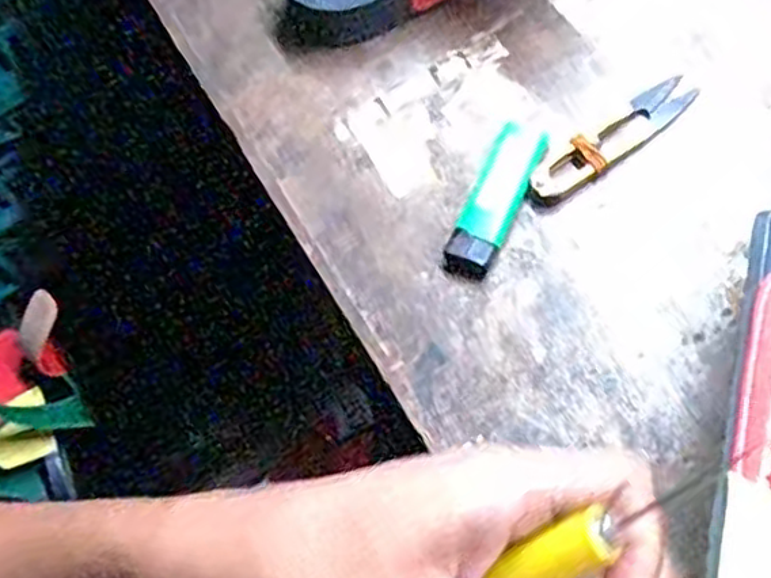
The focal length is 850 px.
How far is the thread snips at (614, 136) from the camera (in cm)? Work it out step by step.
Edges: (533, 202), (695, 87)
Real span ≈ 9.8 cm
Apparent span = √((695 − 533)² + (202 − 87)²) = 199 px
Distance from the camera = focal length × real span ÷ apparent span = 850 × 9.8 ÷ 199 = 41.9 cm
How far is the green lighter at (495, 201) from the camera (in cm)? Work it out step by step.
Edges: (528, 127), (459, 277)
Real span ≈ 7.9 cm
Apparent span = √((528 − 459)² + (277 − 127)²) = 165 px
Distance from the camera = focal length × real span ÷ apparent span = 850 × 7.9 ÷ 165 = 40.7 cm
